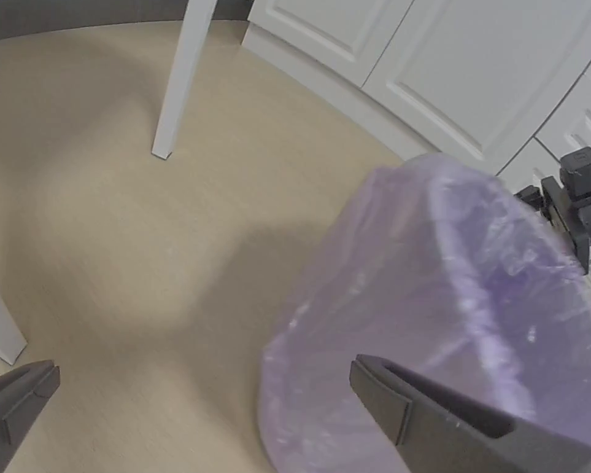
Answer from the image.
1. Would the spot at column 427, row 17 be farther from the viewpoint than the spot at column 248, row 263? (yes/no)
Yes.
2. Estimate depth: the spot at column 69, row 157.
0.343 m.
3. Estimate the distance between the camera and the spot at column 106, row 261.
0.297 m.
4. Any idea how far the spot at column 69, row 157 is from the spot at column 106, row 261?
0.173 m.
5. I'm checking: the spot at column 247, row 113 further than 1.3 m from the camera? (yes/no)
No.
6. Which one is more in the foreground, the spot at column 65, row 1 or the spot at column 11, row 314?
The spot at column 11, row 314.
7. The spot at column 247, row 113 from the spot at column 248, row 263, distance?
0.369 m.
